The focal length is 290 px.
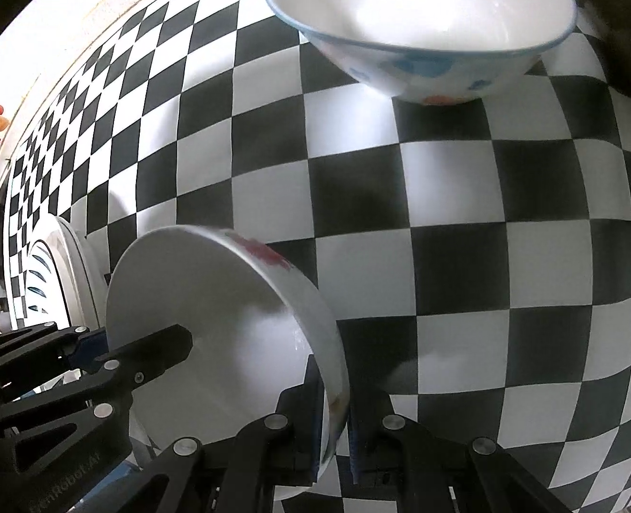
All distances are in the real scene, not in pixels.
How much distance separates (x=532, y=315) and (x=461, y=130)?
0.096 m

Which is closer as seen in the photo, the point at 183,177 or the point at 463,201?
the point at 463,201

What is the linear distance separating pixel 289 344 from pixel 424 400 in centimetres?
7.4

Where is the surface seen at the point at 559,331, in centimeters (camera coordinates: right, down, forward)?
(12.0, 3.5, 10.7)

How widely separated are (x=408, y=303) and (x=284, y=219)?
0.074 m

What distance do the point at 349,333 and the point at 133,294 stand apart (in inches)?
4.22

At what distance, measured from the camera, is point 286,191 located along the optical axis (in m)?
0.151

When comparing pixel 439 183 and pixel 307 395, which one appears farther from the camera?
pixel 439 183

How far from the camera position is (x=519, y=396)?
11.3 centimetres

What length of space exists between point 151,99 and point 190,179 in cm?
9.8

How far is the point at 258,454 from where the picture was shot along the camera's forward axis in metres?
0.057

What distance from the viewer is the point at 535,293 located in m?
0.112

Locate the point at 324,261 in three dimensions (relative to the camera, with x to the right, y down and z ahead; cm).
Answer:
(0.4, 0.2, 14.5)

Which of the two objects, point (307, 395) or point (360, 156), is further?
point (360, 156)

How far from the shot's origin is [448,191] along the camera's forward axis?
0.411ft

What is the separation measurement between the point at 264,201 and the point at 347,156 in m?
0.049

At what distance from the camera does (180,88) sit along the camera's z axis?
177 mm

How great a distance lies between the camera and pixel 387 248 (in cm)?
13.5

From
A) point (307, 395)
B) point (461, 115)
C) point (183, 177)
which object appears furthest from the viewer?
point (183, 177)

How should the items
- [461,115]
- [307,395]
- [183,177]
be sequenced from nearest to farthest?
[307,395] < [461,115] < [183,177]

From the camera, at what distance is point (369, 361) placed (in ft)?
0.453

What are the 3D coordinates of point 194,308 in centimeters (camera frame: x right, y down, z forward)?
(-5.9, 2.4, 13.5)

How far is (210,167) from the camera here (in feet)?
0.547
